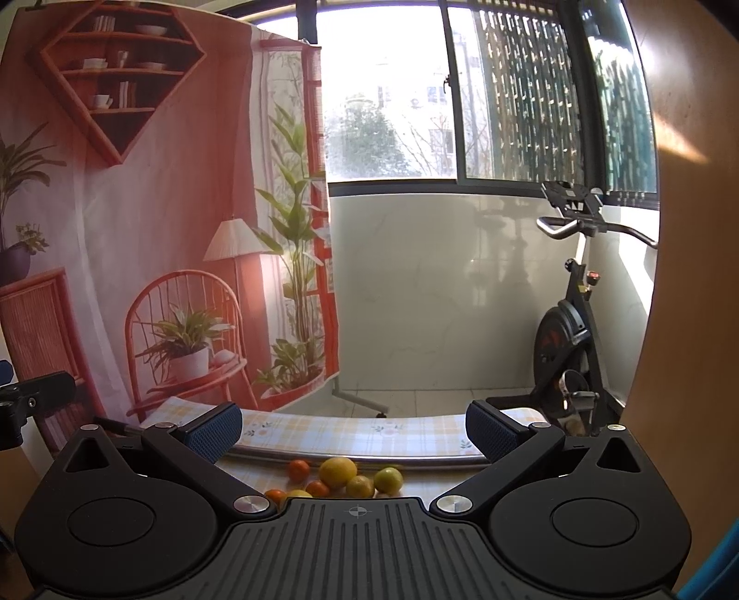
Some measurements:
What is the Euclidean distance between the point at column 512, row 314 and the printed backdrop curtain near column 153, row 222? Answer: approximately 155.1 cm
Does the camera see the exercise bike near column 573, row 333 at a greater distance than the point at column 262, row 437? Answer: yep
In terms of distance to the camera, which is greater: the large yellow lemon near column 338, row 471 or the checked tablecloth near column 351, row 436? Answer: the checked tablecloth
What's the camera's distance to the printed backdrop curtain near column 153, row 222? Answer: approximately 79.8 cm
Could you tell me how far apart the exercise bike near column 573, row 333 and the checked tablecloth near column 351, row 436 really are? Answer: approximately 93.9 cm
